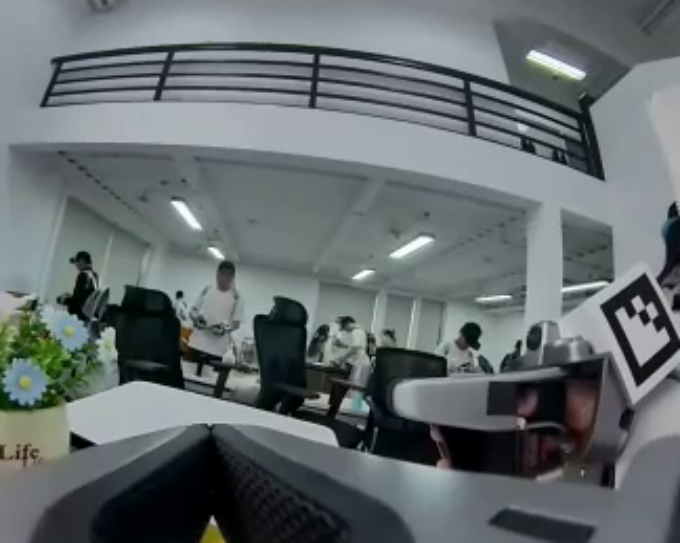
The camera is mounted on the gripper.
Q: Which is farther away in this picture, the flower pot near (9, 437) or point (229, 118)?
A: point (229, 118)
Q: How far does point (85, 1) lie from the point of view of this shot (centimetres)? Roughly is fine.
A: roughly 248 centimetres
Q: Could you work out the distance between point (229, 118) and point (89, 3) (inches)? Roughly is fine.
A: roughly 124 inches
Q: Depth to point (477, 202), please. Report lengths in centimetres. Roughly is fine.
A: roughly 357 centimetres
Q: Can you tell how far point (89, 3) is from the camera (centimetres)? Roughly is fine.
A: roughly 252 centimetres
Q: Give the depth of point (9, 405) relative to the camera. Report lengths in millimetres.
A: roughly 156 millimetres
